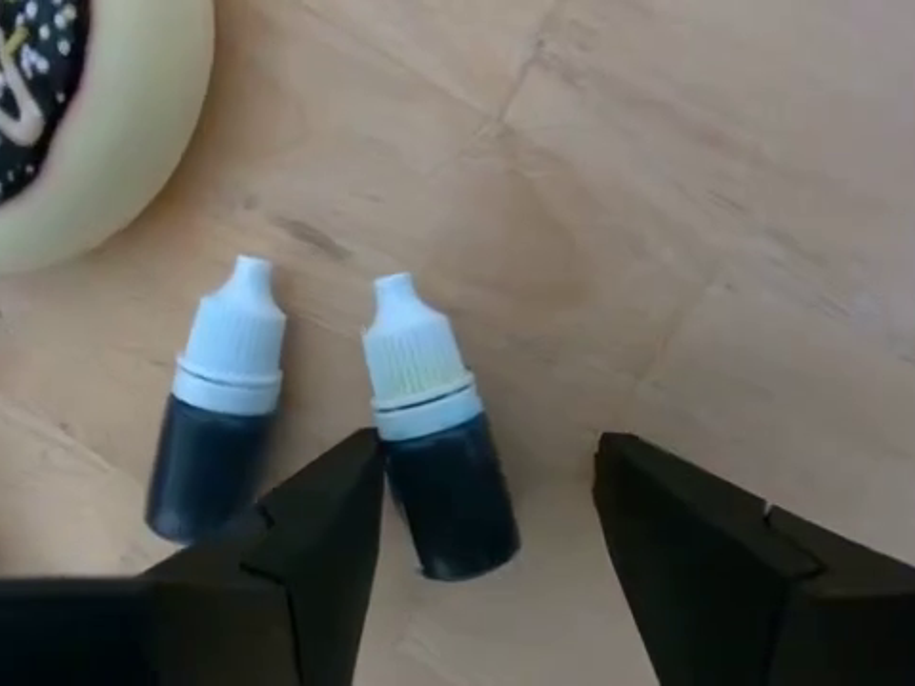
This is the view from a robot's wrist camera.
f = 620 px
**If you had to point to where the small blue-labelled bottle near (227, 372) is, would you point left or right of centre?**
Left.

**Suppose the arm on whichever side of the frame is closer handles the small blue-labelled bottle near (227, 372). Is that the left-side arm?**
Yes.

